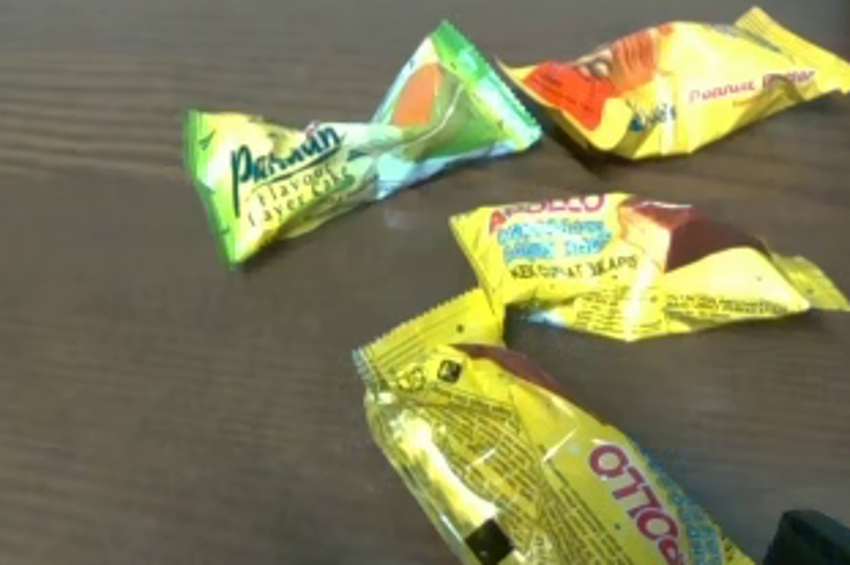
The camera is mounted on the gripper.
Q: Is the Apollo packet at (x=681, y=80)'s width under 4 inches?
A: yes
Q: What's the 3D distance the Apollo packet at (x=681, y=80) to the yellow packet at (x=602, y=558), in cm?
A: About 18.1 centimetres apart.
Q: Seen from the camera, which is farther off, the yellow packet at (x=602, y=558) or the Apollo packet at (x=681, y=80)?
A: The Apollo packet is further away.
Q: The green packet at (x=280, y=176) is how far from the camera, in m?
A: About 0.293 metres.
